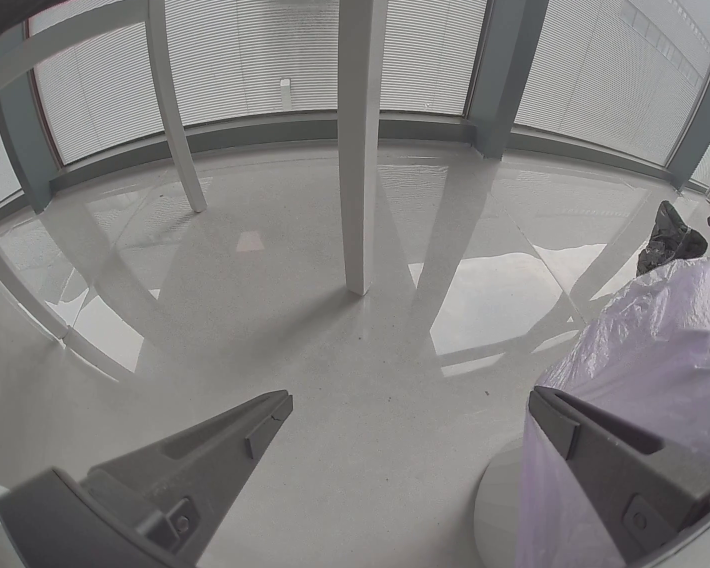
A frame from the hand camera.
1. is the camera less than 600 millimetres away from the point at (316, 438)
Yes
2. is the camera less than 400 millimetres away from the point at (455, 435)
Yes
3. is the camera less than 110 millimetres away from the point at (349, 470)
No
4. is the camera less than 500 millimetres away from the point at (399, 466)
Yes
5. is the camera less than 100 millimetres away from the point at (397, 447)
No
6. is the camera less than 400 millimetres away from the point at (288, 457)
Yes
